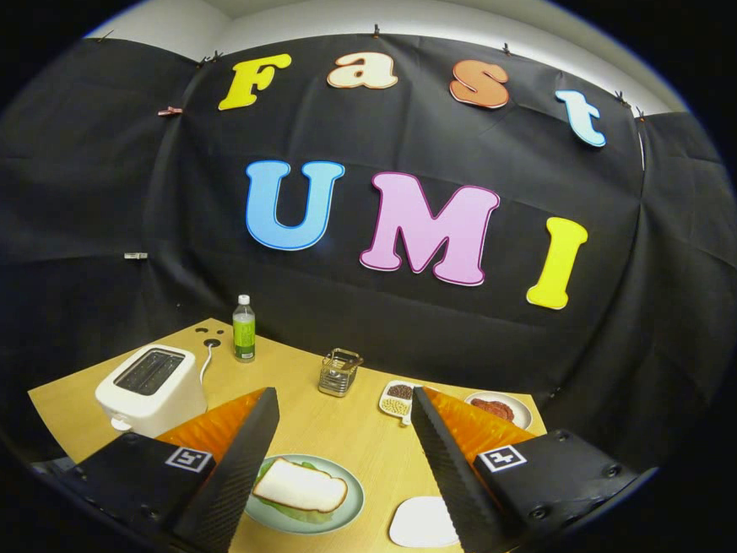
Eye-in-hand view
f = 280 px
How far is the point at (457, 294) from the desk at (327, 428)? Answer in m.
0.502 meters.

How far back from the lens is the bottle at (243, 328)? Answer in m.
0.657 meters.

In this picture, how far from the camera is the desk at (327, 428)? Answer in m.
0.487 meters.

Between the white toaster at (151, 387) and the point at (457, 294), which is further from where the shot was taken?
The point at (457, 294).

